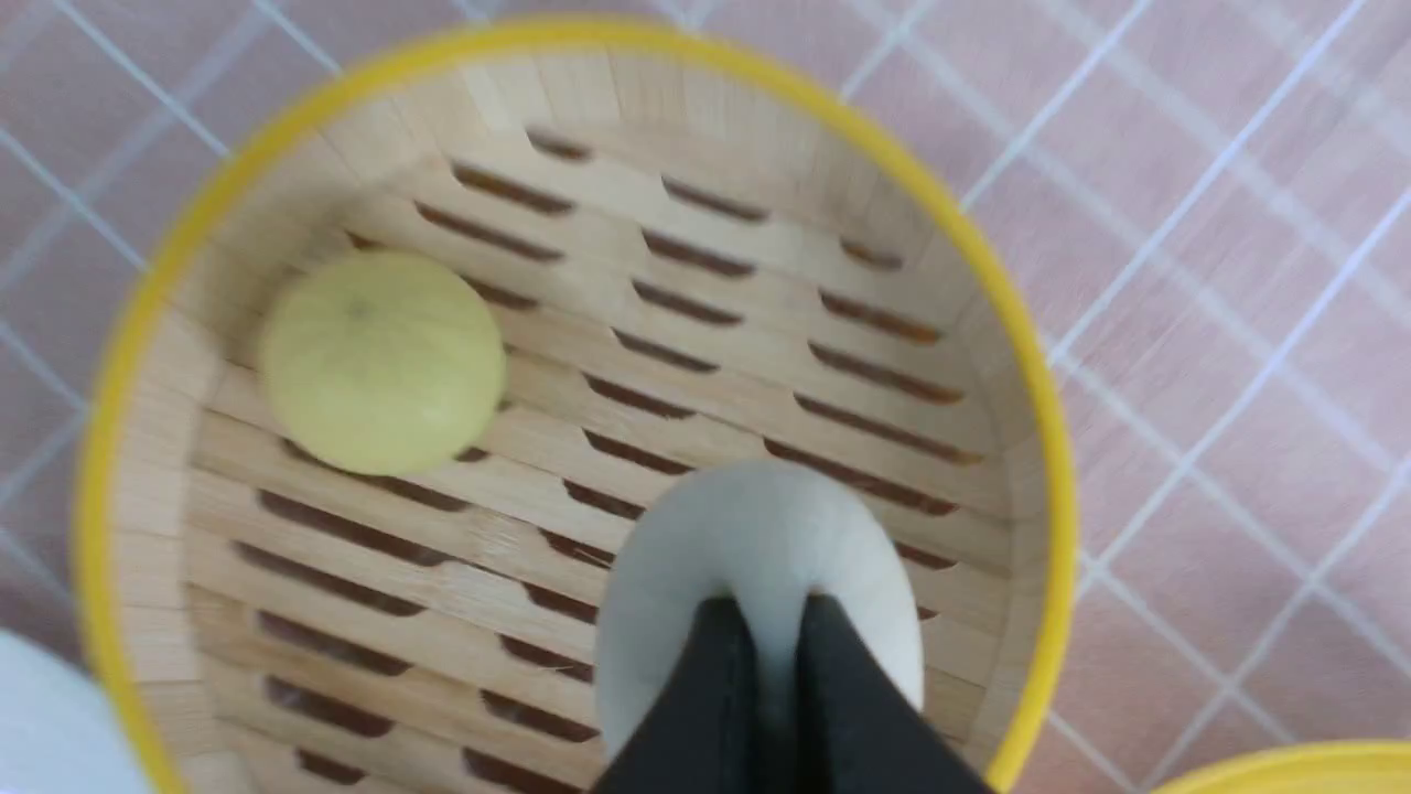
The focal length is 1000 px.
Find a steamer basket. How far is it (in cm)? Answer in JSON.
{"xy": [736, 277], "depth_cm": 27.4}
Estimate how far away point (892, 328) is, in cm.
27.0
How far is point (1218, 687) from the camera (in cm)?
28.6
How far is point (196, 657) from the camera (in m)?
0.25
